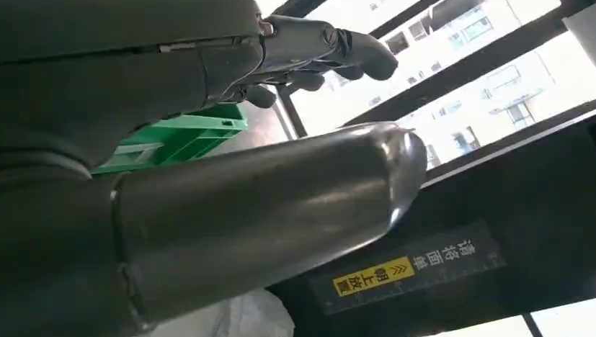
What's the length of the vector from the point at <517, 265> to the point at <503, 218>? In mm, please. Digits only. 38
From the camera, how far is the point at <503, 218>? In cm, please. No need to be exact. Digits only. 24
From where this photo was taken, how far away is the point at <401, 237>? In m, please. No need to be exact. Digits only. 0.27
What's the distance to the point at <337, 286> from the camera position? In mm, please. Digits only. 298
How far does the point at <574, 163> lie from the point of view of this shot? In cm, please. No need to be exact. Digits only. 22
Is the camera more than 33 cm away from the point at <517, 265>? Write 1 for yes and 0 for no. 0
